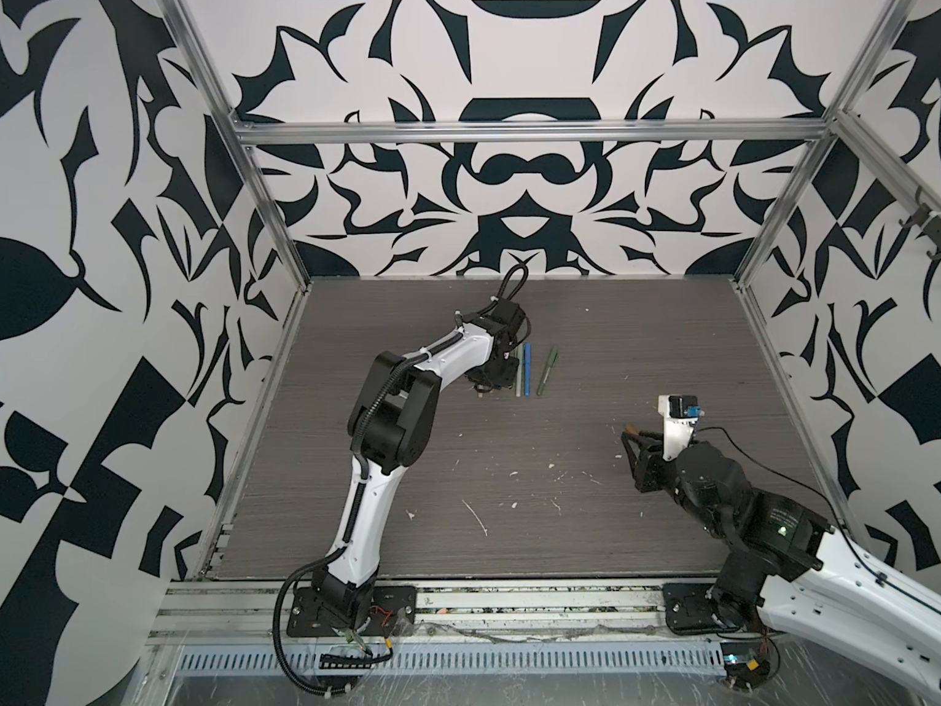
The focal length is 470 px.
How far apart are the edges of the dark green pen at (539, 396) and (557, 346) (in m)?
0.13
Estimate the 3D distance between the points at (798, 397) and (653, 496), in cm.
47.3
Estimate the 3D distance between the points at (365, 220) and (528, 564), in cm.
85.4
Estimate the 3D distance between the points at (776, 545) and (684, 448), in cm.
13.4
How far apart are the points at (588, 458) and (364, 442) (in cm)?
48.9
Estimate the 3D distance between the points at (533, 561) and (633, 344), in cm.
54.8
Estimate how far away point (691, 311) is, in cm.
121.3
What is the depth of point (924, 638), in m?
0.46
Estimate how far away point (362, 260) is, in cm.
125.7
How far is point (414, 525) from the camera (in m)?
0.85
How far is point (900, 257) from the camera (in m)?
0.81
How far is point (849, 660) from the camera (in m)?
0.57
